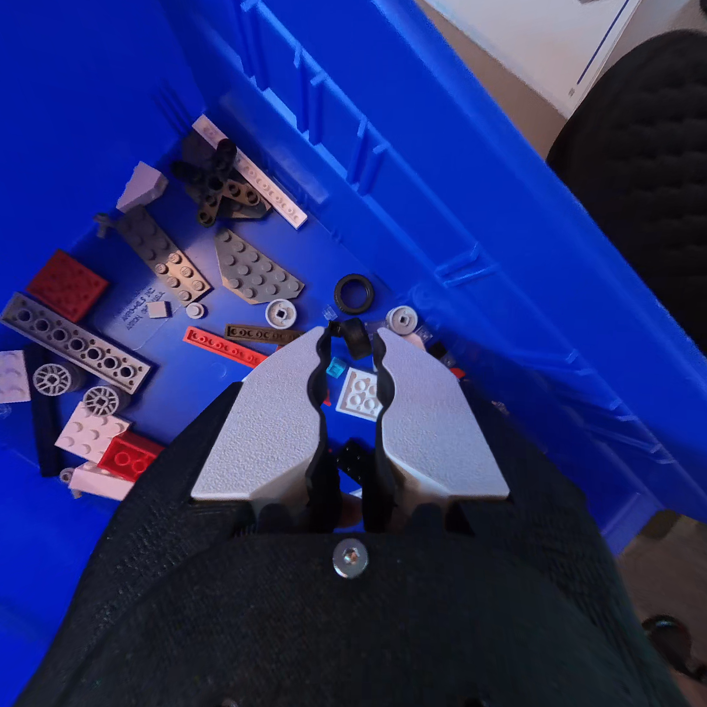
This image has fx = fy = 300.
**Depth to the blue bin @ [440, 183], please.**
That's 3.1 in.

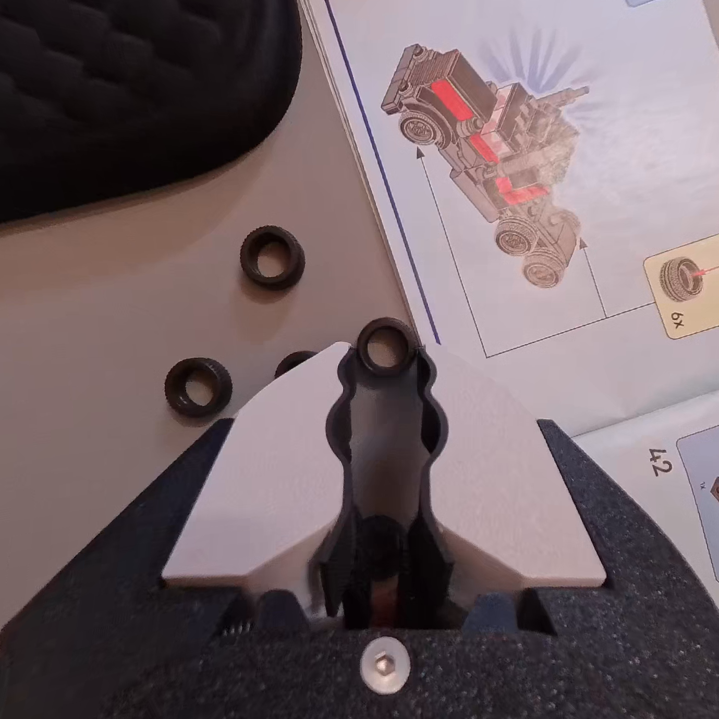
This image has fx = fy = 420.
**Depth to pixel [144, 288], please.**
That's 6.2 in.

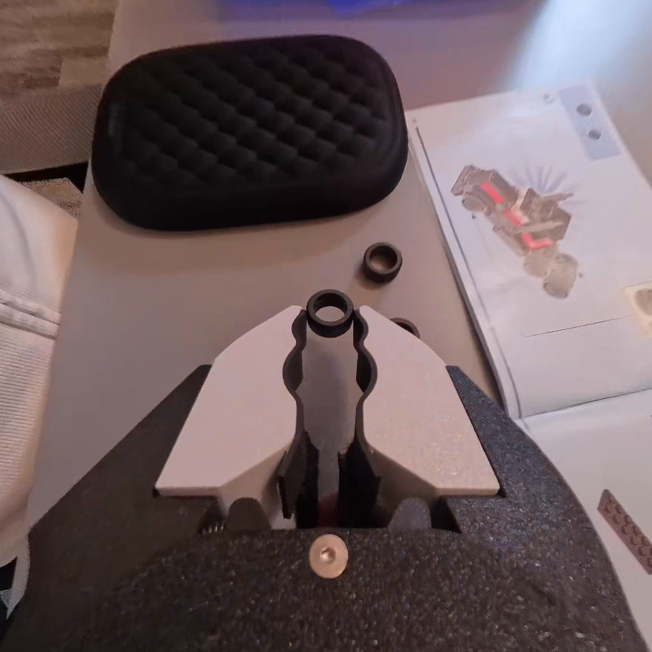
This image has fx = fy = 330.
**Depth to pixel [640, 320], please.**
That's 6.5 in.

